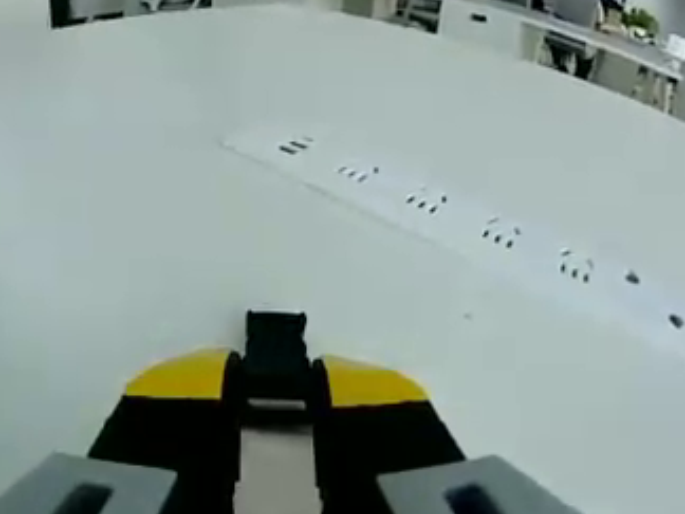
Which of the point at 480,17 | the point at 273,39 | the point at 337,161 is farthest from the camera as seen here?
the point at 480,17

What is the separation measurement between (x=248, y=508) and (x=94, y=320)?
8.3 centimetres

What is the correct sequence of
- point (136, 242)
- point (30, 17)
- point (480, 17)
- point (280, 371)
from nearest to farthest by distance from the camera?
point (280, 371) → point (136, 242) → point (30, 17) → point (480, 17)

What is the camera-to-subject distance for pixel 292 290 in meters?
0.17

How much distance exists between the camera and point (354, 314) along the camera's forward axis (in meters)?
0.16

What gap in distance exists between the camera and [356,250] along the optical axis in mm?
194

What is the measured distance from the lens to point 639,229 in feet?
0.81

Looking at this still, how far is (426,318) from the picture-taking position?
167 mm

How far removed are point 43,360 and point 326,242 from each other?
12.4 cm

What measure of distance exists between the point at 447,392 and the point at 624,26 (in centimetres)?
492.3

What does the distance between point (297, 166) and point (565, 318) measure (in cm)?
16.3

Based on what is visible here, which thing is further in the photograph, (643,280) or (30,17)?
(30,17)

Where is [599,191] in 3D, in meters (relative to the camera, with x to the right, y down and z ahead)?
(0.186, -0.037, 0.282)

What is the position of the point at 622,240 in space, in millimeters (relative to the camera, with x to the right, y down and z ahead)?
(171, -1, 233)

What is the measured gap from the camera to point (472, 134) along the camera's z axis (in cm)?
33.0

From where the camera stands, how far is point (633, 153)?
1.198 feet

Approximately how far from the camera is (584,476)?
116mm

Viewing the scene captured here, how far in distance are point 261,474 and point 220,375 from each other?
33mm

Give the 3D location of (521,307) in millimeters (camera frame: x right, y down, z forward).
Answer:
(75, 24, 178)

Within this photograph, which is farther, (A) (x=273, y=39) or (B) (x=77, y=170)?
(A) (x=273, y=39)

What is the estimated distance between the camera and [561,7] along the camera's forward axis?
289.8 centimetres

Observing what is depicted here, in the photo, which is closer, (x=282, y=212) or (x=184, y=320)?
(x=184, y=320)

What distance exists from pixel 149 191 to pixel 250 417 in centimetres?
13.2
